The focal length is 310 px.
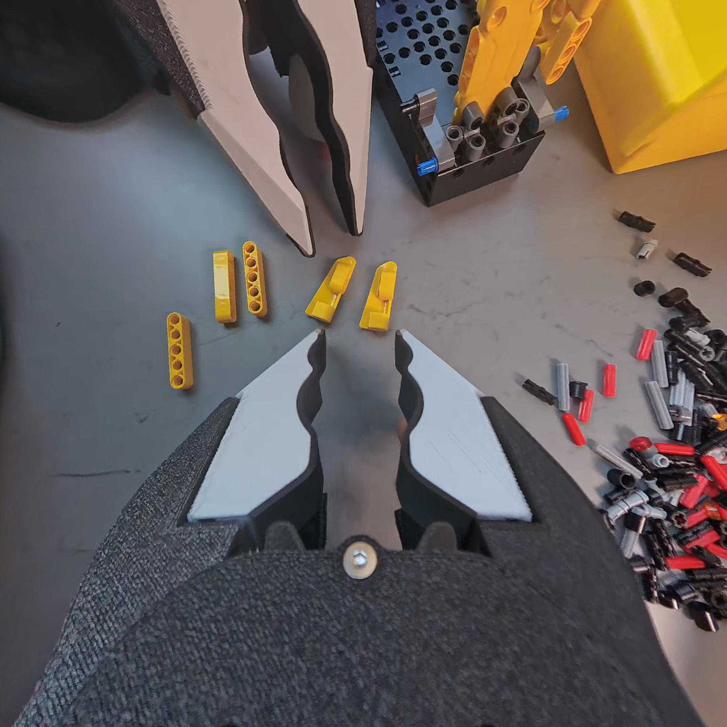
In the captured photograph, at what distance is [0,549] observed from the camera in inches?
6.07

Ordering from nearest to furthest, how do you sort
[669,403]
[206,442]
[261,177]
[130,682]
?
[130,682] → [206,442] → [261,177] → [669,403]

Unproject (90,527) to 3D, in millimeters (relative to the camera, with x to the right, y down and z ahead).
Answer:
(-138, 83, 154)

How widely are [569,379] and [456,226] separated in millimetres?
100

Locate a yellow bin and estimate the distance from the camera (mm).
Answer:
(660,78), 118 mm

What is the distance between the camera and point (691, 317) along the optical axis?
5.93 inches

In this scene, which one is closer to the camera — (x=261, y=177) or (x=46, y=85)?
(x=261, y=177)

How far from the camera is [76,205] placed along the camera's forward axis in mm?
175

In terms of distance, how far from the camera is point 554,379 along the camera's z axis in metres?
0.156

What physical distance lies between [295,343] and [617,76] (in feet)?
0.626

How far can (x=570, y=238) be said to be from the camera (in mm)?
164

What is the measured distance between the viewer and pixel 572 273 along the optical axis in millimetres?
162

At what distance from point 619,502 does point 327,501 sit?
5.47 inches

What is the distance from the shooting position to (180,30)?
0.095 m

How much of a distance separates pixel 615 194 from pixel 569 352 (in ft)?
0.303

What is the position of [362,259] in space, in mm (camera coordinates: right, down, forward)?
(0, -57, 167)

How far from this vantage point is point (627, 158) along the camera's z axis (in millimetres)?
154

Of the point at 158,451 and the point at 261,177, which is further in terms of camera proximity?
the point at 158,451
